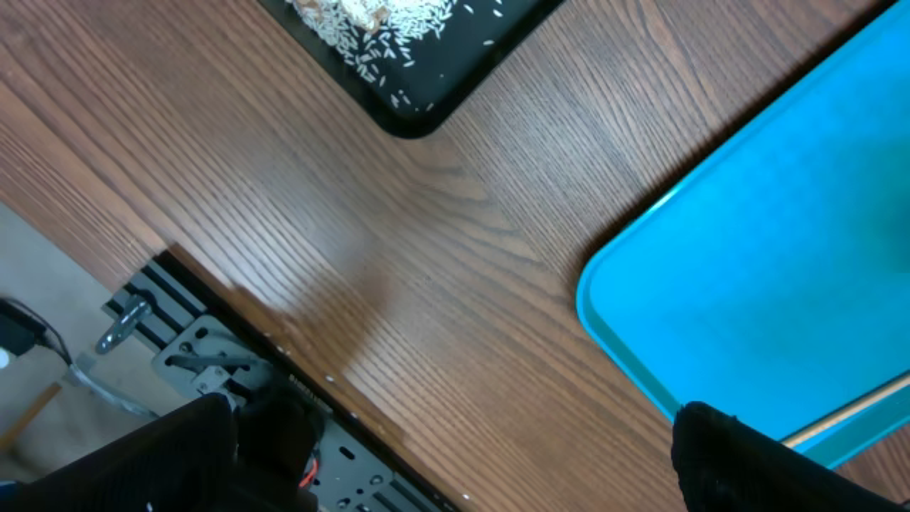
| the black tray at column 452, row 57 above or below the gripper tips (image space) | Above. |
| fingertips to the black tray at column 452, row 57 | 258 mm. |
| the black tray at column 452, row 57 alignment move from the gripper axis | 3 mm left, 57 mm up. |
